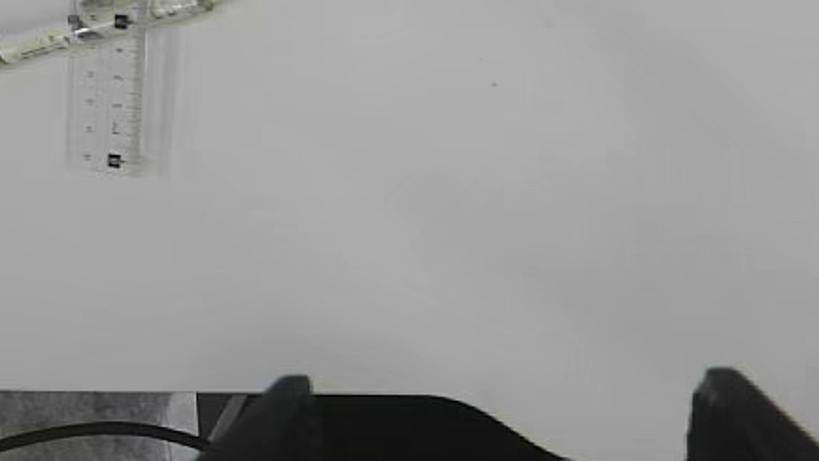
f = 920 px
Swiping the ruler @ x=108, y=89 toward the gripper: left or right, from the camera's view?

right

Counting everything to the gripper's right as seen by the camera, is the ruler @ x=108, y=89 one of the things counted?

no

